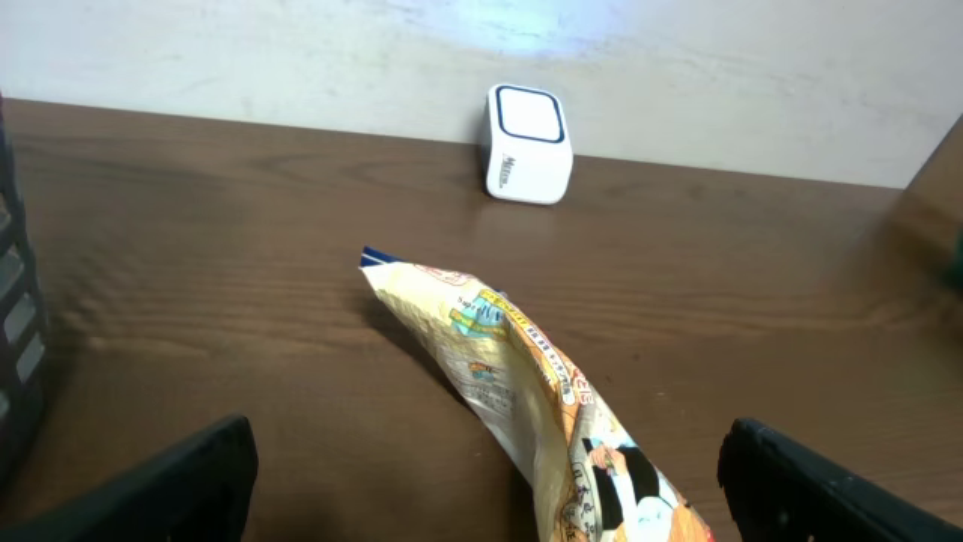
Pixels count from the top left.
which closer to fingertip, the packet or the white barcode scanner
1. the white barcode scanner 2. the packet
2
